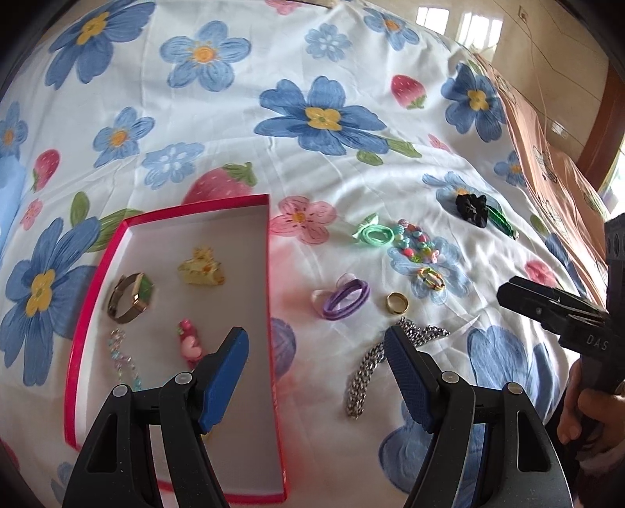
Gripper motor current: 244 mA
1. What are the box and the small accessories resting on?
They are on a white fabric sheet printed with flowers and strawberries.
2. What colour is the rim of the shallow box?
Pinkish red
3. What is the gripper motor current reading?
The gripper motor current is 244 mA.
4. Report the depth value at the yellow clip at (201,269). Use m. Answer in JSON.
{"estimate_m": 0.202}
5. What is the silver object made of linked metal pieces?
It is a chain, like a chain bracelet.
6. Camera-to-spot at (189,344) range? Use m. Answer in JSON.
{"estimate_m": 0.167}
